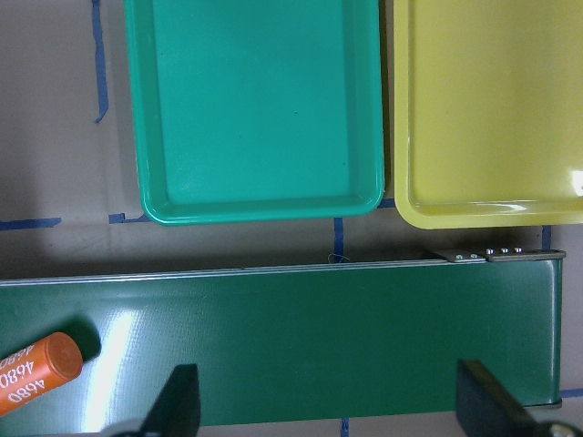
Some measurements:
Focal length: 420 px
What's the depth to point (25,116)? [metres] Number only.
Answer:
0.444
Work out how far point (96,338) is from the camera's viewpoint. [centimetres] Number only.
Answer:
40.2
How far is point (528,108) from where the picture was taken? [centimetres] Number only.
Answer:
46.0
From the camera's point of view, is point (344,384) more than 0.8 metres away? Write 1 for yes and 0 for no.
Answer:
0
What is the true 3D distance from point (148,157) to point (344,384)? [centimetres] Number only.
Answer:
29.9
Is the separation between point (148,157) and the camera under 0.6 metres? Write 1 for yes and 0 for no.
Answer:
1
